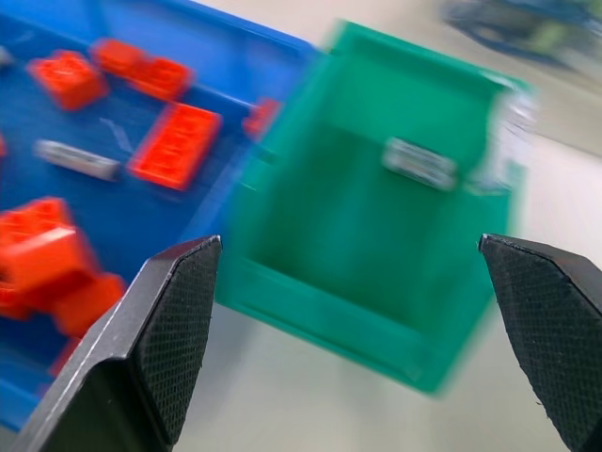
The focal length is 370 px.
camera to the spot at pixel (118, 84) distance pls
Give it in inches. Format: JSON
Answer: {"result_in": 10}
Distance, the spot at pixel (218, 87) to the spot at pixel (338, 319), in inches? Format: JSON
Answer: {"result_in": 8}
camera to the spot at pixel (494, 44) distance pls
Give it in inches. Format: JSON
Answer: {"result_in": 15}
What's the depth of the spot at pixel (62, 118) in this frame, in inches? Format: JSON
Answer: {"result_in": 10}
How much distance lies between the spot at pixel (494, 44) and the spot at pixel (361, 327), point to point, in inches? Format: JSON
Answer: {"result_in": 15}
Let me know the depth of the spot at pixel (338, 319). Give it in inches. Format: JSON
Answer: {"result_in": 7}
